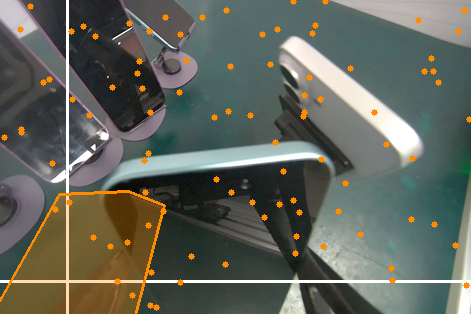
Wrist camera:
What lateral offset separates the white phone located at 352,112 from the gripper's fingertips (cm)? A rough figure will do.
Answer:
6 cm to the right
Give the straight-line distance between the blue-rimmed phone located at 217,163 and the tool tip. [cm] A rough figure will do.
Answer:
About 6 cm
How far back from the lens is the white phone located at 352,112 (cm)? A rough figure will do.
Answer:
About 7 cm
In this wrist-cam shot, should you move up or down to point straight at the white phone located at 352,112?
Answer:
Up
